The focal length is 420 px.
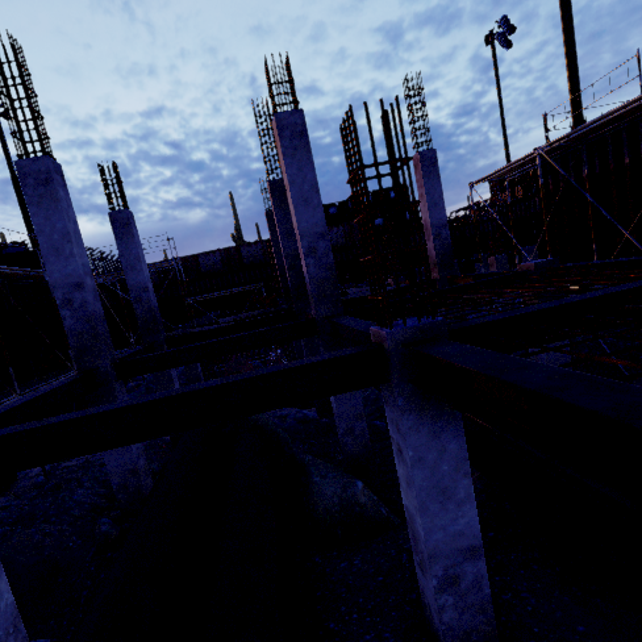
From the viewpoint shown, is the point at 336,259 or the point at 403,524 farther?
the point at 336,259

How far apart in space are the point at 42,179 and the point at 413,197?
7505mm

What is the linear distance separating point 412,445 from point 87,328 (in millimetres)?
7063

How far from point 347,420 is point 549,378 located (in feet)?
23.8

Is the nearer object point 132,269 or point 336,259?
point 132,269

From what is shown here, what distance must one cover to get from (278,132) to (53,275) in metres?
5.27

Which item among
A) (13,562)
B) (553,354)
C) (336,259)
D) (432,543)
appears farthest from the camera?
(336,259)

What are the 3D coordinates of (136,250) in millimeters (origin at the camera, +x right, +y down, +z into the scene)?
(-5767, -2166, 13072)

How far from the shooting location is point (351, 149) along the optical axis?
412 centimetres

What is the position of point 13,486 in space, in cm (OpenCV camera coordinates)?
(-998, 536, 1297)

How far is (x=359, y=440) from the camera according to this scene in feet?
30.5

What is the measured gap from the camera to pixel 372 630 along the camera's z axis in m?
5.33

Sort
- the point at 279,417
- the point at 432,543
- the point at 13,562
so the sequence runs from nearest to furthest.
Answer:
the point at 432,543
the point at 13,562
the point at 279,417

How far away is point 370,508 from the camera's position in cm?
861

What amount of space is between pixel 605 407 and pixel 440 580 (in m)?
3.48

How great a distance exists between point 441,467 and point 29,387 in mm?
14683

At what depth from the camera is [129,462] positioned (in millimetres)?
8577

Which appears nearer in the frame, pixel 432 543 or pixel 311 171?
pixel 432 543

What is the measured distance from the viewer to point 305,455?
9.61 meters

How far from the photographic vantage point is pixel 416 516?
14.3 ft

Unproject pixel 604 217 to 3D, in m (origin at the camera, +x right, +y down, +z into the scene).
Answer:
(8.43, -3.04, 13.13)

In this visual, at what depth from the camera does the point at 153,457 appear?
12858mm

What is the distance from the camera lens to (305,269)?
8975 mm
